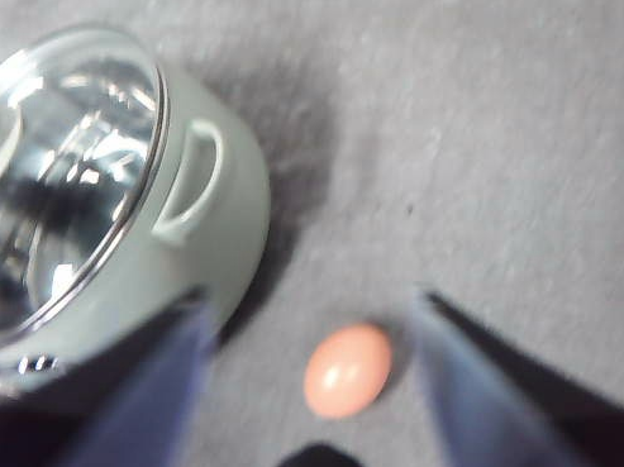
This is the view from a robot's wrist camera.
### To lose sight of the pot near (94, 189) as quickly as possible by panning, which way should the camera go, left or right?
right

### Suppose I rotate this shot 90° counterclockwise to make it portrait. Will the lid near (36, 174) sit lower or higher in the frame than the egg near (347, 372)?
lower

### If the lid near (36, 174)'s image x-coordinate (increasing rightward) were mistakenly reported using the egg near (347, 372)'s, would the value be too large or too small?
too large

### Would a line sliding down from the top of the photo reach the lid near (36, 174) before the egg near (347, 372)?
yes

